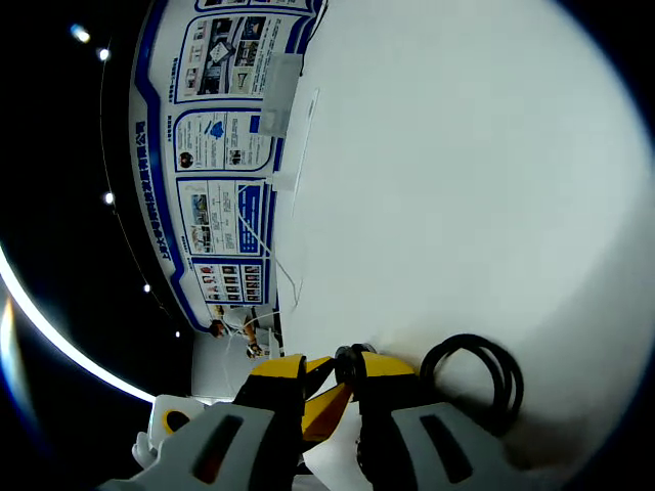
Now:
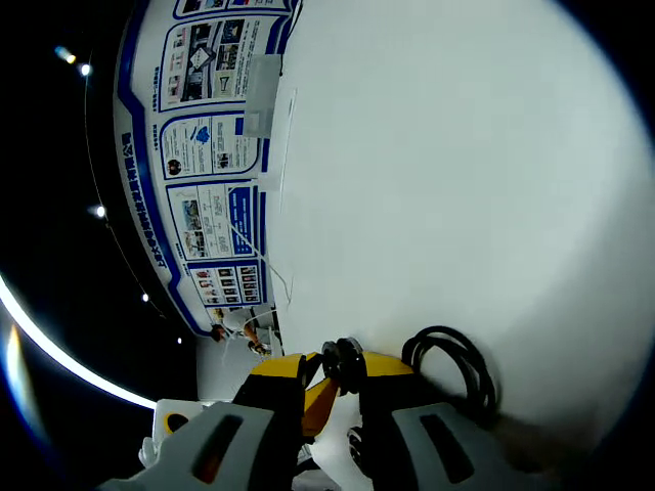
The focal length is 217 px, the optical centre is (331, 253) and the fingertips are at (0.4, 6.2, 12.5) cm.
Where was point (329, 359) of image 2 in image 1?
[343, 364]
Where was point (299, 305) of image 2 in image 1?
[307, 307]
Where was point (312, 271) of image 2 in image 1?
[327, 273]
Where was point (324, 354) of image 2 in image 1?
[338, 358]
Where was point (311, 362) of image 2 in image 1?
[323, 366]
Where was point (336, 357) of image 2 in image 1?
[351, 361]
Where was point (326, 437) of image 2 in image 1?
[334, 442]
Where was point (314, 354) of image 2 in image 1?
[328, 358]
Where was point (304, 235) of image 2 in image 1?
[320, 236]
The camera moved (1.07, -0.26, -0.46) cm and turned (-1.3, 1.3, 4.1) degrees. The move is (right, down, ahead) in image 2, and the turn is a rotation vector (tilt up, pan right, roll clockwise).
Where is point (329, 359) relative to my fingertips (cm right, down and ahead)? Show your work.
In image 1: (343, 364)
Lens distortion: too large to triangulate
Estimated depth ≈ 13.1 cm
Right of the camera ≈ -0.2 cm
Down from the camera ≈ 7.0 cm
Offset = (right, down, depth) - fingertips = (-0.2, 7.0, 13.1) - (0.4, 6.2, 12.5) = (-0.6, 0.8, 0.6) cm
Would closing now pinch that exact spot? maybe
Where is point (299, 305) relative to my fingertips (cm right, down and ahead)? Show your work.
In image 1: (307, 307)
Lens distortion: small
With the camera's turn undone = (307, 307) rotated by (1.3, -1.3, -4.1) degrees = (306, 304)
Disparity in x = 306 - 299 = 7 px, too small to triangulate
Estimated depth ≈ 33.4 cm
Right of the camera ≈ -5.1 cm
Down from the camera ≈ 8.2 cm
Offset = (right, down, depth) - fingertips = (-5.1, 8.2, 33.4) - (0.4, 6.2, 12.5) = (-5.5, 2.0, 20.9) cm
Would closing now pinch that exact spot? no
